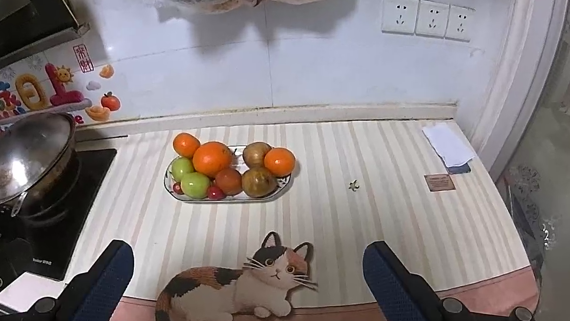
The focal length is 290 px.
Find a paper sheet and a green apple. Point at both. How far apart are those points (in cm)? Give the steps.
Paper sheet: at (451, 148), depth ≈ 61.0 cm
Green apple: at (195, 184), depth ≈ 57.0 cm
Offset across the image ≈ 63.0 cm
Depth offset = 61.0 − 57.0 = 4.0 cm
Distance = √(offset across the image² + depth offset²) = √(63.0² + 4.0²) = 63.1 cm
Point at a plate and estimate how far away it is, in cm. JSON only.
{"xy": [284, 182], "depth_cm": 59.8}
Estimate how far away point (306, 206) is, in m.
0.573
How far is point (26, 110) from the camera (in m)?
0.757
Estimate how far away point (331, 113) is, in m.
0.737
